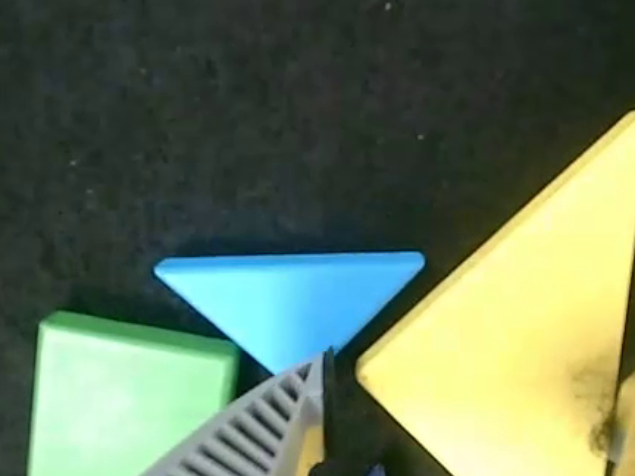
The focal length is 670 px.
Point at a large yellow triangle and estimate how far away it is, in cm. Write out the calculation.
Location: (496, 372)
Opposite edges: (397, 324), (617, 354)
Apparent size = √((617 - 397)² + (354 - 324)²) = 222 px
True size ≈ 4.0 cm
Depth = focal length · true size / apparent size = 670 · 4.0 / 222 = 12.1 cm
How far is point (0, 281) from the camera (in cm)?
11.9
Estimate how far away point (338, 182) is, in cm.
11.5
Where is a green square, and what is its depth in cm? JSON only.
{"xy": [124, 390], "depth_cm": 11.5}
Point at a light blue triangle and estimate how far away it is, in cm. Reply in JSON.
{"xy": [287, 309], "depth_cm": 11.7}
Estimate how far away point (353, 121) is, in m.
0.11
